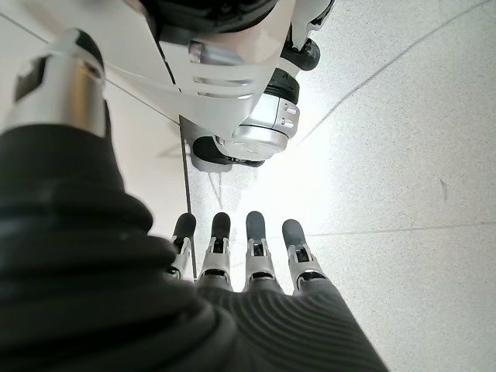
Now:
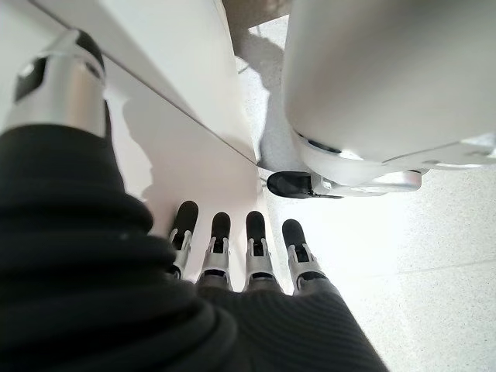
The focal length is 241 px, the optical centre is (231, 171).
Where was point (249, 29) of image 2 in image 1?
out of view
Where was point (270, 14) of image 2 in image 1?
out of view
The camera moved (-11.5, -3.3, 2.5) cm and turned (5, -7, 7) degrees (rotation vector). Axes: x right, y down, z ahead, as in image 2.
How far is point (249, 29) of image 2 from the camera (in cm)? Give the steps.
Same point in image 1: out of view, so can't triangulate
Depth: about 69.1 cm
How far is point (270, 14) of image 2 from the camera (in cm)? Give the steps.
Same point in image 1: out of view, so can't triangulate
Depth: about 68.2 cm
